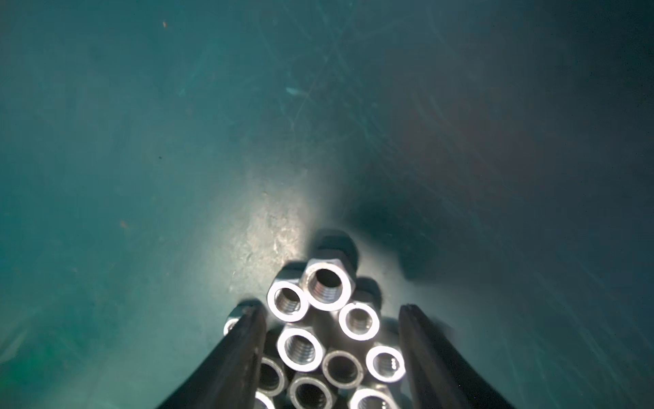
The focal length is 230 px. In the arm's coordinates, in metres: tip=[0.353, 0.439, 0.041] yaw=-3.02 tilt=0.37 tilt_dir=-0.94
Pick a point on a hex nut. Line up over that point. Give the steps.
Hex nut: pixel (328, 278)
Spot straight below the gripper: (332, 310)
Offset right in the image ≈ -0.004 m
Offset up in the image ≈ 0.011 m
Image right, in the arm's axes = (cos(yaw), sin(yaw)) = (cos(-3.02), sin(-3.02)) = (-0.993, -0.121)
Image up, in the arm's axes = (-sin(yaw), cos(yaw)) = (0.121, -0.993)
Move = offset right * image right + offset up * image up = -0.004 * (-0.993, -0.121) + 0.011 * (0.121, -0.993) = (0.005, -0.010) m
New position = tip + move = (0.353, 0.439) + (0.005, -0.010) = (0.358, 0.429) m
Length of the move = sqrt(0.005^2 + (-0.010)^2) = 0.011 m
Lined up to begin with (within 0.02 m)? 0.011 < 0.02, so yes
